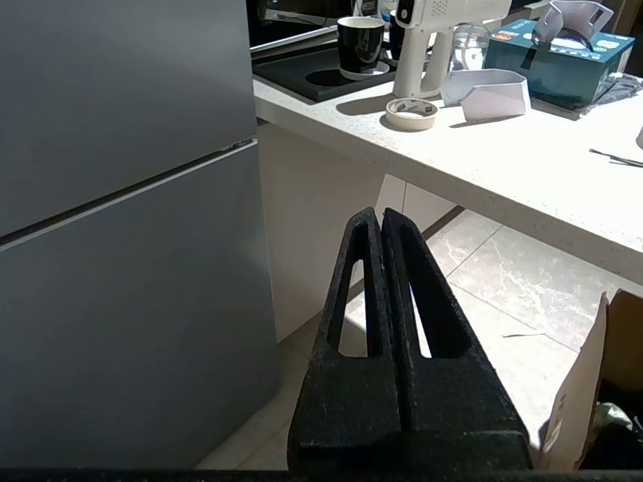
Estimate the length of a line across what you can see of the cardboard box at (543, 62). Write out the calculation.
Actual span: about 19.6 cm
Opposite edges: (486, 53), (608, 74)
Apparent span = sqrt((608 - 486)^2 + (74 - 53)^2) = 124 px
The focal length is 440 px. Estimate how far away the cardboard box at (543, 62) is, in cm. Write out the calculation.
Distance = focal length * actual span / apparent span = 440 * 19.6 / 124 = 69.5 cm
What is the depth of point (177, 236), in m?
0.699
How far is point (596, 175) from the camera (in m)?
0.566
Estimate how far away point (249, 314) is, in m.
0.915
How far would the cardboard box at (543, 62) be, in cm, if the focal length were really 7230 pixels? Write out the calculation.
Distance = focal length * actual span / apparent span = 7230 * 19.6 / 124 = 1142.8 cm
